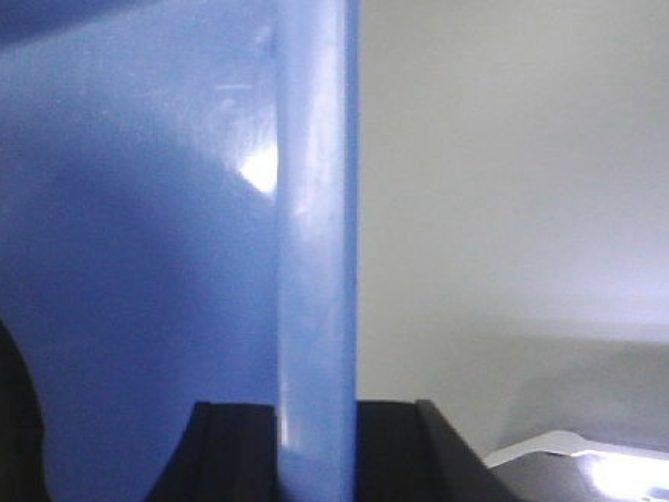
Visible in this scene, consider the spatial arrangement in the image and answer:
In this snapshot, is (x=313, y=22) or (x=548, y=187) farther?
(x=548, y=187)

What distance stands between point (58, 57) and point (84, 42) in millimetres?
10

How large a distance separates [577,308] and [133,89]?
3.189ft

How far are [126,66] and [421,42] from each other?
1.040 metres

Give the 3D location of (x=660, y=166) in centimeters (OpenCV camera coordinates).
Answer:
(42.8, -11.2, 101.5)

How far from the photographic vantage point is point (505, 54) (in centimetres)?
111.3

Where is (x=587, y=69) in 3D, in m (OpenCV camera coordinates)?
(0.347, -0.250, 1.060)

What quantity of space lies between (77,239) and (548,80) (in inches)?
38.88

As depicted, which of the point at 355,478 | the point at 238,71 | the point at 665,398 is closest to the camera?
the point at 355,478

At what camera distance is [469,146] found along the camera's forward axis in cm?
113.3

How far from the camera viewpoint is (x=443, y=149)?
1.155 m

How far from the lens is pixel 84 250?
0.196 meters

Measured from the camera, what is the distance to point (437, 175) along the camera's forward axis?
3.801ft

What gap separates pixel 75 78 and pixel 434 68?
1024 mm

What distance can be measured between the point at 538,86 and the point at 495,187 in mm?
153

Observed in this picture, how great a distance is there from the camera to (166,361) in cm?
18.4

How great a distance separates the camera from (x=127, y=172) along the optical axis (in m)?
0.186

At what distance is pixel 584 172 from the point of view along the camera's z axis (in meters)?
1.058

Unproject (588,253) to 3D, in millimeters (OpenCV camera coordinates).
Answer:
(349, 3, 1055)

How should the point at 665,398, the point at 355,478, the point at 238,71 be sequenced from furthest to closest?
1. the point at 665,398
2. the point at 238,71
3. the point at 355,478

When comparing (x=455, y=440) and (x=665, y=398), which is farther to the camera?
(x=665, y=398)

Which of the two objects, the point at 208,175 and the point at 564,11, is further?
the point at 564,11

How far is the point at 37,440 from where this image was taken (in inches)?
7.47
